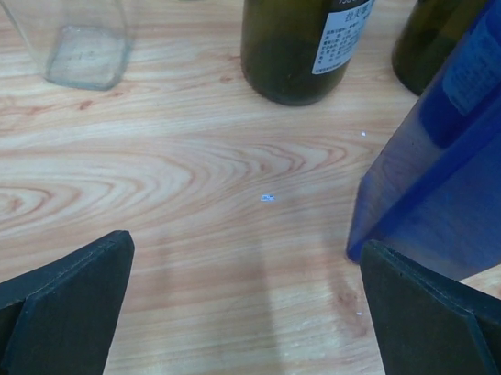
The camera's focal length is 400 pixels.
The straight-line distance between the gripper tips and the tall blue bottle seen at (499, 173) is 88 mm.
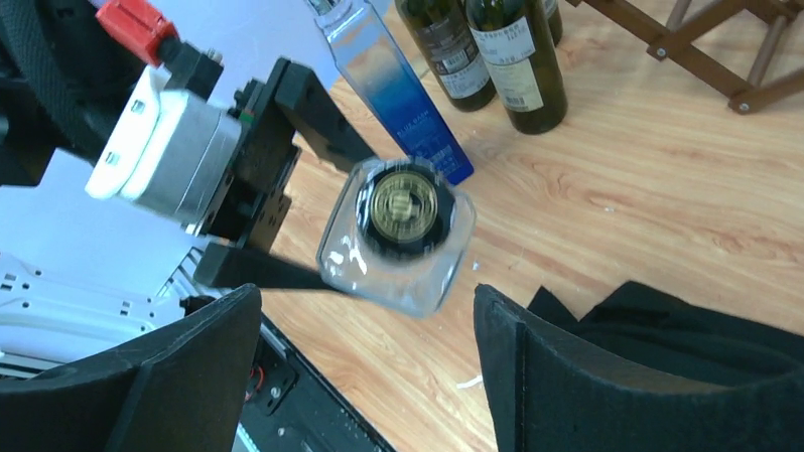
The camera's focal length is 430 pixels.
The straight-line distance between the gripper tips and the blue bottle seen at (371, 62) is 329 mm.
